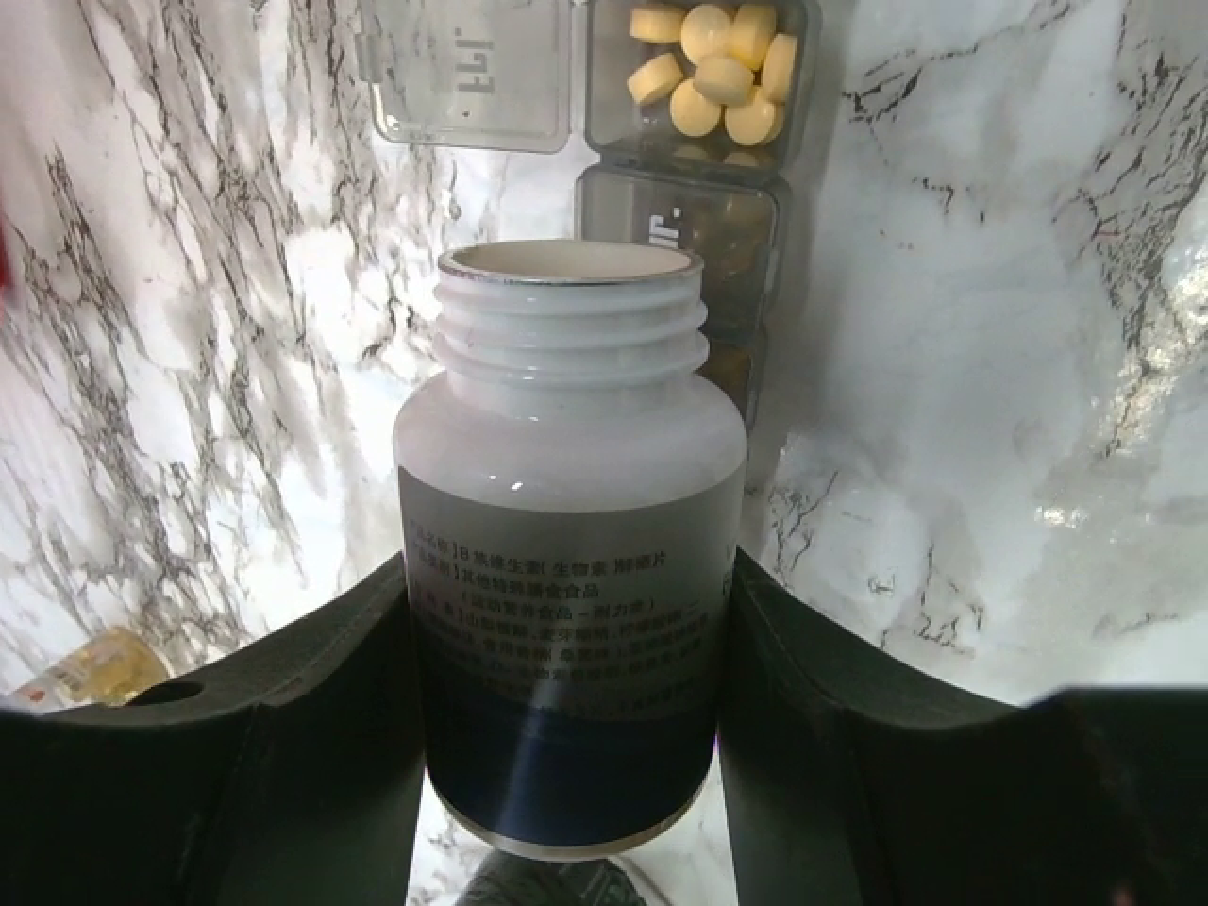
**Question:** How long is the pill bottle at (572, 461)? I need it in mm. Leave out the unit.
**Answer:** 90

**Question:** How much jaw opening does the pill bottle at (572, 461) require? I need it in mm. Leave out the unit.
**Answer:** 45

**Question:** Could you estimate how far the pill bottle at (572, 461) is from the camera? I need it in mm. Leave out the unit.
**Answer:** 86

